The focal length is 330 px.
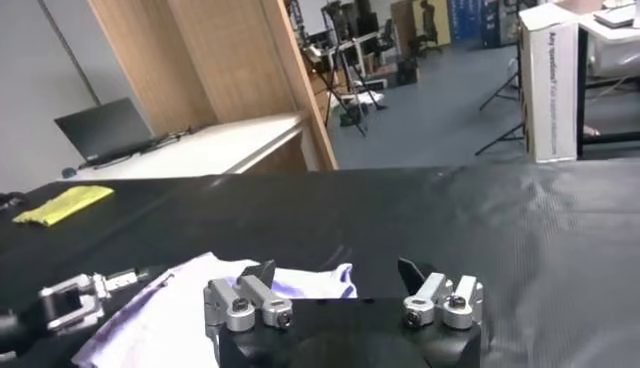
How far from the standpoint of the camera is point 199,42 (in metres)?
1.669

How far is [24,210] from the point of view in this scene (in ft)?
3.910

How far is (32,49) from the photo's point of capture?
2.912 meters

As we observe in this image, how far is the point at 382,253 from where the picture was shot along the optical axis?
15.96 inches

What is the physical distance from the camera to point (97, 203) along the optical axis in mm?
1000

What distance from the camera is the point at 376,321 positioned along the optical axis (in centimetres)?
14.7

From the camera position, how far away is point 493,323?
0.281 metres

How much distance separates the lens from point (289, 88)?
1.628m

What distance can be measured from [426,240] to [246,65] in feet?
4.941

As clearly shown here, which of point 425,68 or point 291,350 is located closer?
point 291,350

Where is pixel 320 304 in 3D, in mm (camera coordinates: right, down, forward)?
(-1, 57, 162)

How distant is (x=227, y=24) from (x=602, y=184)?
1615 mm

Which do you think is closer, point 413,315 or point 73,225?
point 413,315

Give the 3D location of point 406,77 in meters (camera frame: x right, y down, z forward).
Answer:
(1.320, -1.741, 5.110)

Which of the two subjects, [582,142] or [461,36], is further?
[461,36]

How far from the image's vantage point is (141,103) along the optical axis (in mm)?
2105

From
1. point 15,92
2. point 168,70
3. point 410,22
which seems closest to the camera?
point 168,70

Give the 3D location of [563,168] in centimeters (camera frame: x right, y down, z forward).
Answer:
(33.3, -2.9, 44.8)

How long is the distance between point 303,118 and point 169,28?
133.9 centimetres

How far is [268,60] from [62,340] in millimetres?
1429

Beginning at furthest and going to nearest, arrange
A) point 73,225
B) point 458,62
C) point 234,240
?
point 458,62 > point 73,225 > point 234,240

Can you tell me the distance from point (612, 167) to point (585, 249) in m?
0.174

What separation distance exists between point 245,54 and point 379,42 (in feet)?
15.463
